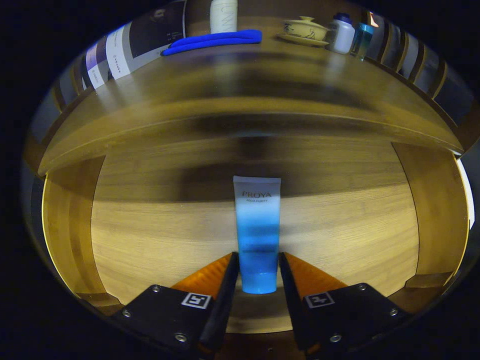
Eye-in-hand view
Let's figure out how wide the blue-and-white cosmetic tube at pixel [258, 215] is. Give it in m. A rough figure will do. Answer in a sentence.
Measured across, the blue-and-white cosmetic tube at pixel [258, 215] comes to 0.04m.
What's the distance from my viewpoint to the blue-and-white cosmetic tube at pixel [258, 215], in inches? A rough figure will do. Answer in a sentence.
The range from the camera to the blue-and-white cosmetic tube at pixel [258, 215] is 6in.
